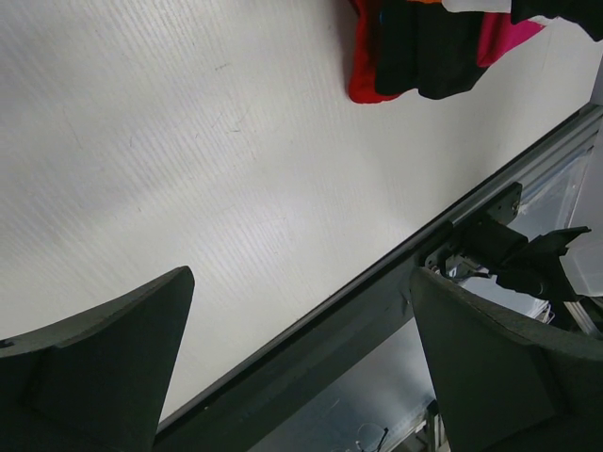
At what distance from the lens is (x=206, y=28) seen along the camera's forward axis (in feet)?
0.71

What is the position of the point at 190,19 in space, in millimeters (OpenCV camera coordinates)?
(-64, -121, 209)

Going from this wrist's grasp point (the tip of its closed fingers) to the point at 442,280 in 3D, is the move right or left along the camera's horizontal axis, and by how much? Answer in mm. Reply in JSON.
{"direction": "right", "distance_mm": 48}

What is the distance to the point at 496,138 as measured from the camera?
1.467 feet

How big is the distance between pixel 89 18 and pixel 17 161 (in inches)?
3.31

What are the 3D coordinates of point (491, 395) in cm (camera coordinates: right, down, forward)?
(4.4, 3.8, 8.5)

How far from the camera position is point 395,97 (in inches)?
12.15

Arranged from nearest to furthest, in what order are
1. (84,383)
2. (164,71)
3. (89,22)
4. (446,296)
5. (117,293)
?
(84,383), (446,296), (89,22), (164,71), (117,293)

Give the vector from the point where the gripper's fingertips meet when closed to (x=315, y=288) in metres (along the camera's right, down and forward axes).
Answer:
(0.014, 0.043, 0.244)

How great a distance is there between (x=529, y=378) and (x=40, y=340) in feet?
0.32

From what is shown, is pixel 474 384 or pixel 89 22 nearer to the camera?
pixel 474 384

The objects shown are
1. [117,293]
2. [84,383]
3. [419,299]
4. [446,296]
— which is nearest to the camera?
[84,383]

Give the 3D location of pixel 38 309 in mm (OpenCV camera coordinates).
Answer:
(-175, 51, 241)

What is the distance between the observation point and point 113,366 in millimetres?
89

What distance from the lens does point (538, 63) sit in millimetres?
419

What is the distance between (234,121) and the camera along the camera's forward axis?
25.3 centimetres

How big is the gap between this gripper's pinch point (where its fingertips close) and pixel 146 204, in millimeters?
147

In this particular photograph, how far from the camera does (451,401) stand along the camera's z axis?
10.8 centimetres

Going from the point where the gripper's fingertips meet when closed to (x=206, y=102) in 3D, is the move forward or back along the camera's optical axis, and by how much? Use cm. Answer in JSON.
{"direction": "forward", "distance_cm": 8.7}

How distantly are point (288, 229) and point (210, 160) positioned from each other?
0.332ft

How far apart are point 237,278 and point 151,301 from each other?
217 millimetres

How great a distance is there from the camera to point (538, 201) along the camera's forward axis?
0.60m

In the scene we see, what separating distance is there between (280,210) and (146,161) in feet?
0.38

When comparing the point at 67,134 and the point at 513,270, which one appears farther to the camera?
the point at 513,270

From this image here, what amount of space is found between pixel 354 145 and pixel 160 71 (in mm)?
171

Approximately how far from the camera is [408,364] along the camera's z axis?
634 millimetres

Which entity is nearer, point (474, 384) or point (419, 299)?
point (474, 384)
